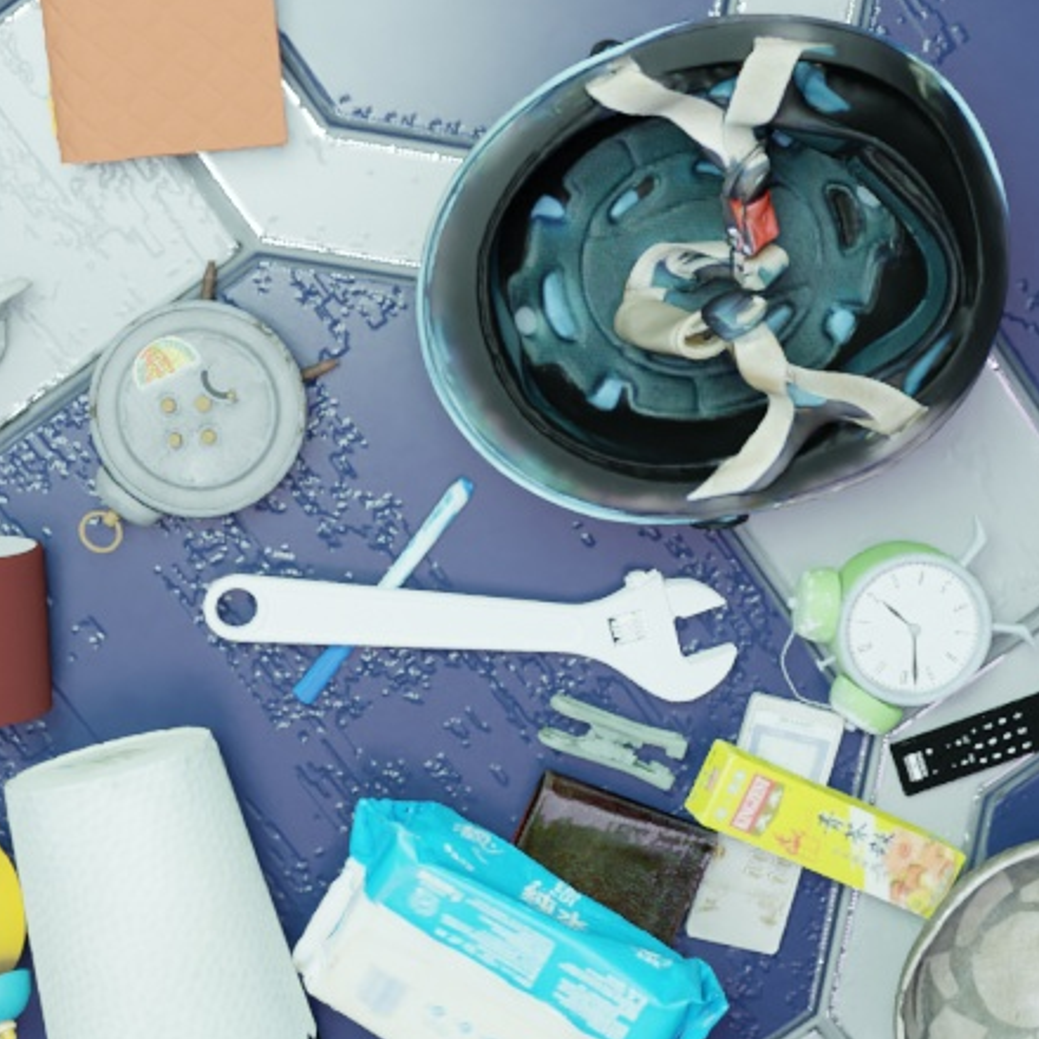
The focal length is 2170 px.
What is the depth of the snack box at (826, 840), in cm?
112.6
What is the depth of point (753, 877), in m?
1.139
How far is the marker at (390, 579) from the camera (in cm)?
110.6
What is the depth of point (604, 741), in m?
1.113
